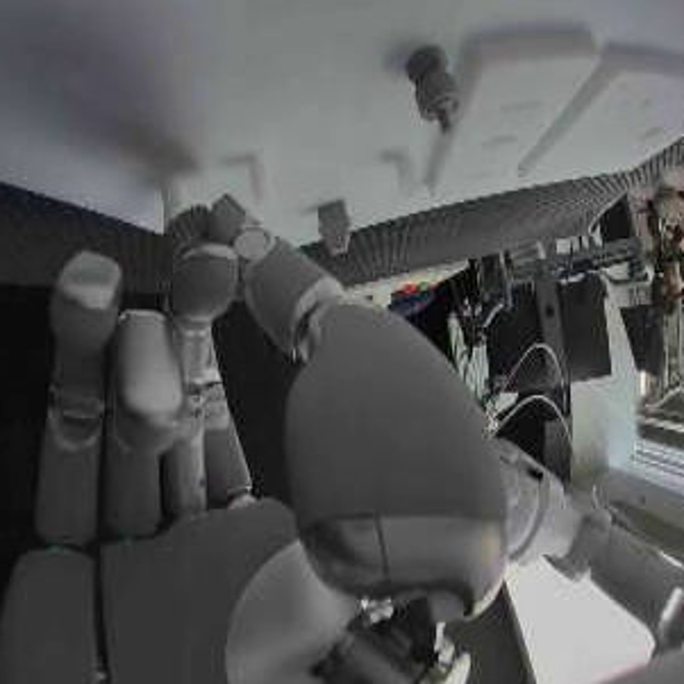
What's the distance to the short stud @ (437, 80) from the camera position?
about 3.2 in
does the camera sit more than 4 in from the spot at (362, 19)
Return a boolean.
false
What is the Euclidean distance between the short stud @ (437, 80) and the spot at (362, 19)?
about 1.1 in
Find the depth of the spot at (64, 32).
about 1.3 in
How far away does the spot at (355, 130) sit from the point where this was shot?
about 4.5 in
